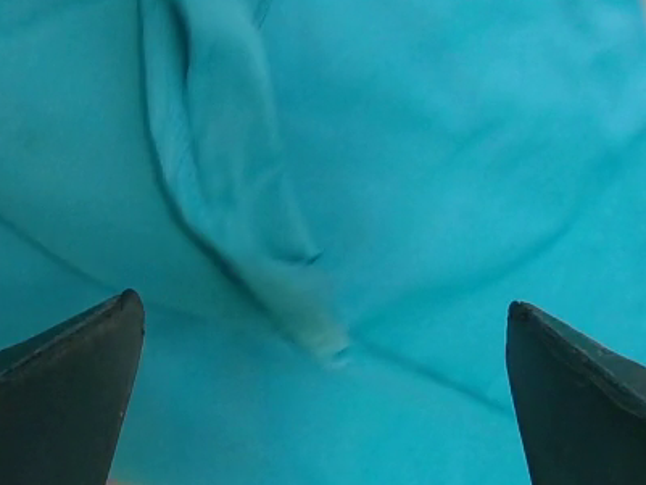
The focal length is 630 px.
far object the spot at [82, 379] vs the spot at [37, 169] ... the spot at [37, 169]
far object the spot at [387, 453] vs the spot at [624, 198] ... the spot at [624, 198]
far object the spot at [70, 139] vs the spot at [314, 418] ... the spot at [314, 418]
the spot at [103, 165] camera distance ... 20.1 centimeters
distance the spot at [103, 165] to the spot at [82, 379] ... 10.0 centimeters
